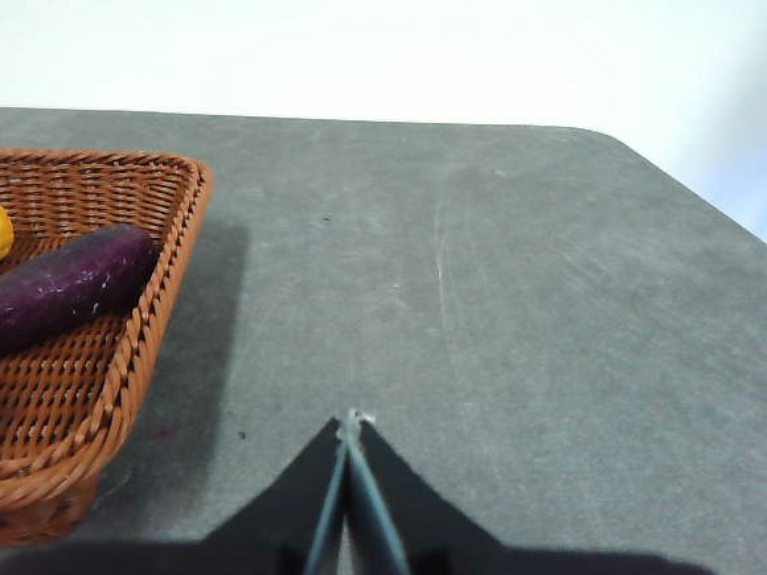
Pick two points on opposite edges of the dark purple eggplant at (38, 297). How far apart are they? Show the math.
True span: about 4.0 cm
Opposite edges: (25, 262), (53, 335)
Span in pixels = sqrt((53 - 25)^2 + (335 - 262)^2) = 78 px
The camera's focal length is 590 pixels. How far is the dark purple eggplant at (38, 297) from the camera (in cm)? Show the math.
Distance from the camera = focal length * true span / span in pixels = 590 * 4.0 / 78 = 30.3 cm
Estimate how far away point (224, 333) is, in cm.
34.5
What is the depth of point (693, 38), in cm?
70.9
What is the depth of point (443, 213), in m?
0.510
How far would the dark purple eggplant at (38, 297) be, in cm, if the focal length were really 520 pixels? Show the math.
Distance from the camera = focal length * true span / span in pixels = 520 * 4.0 / 78 = 26.7 cm
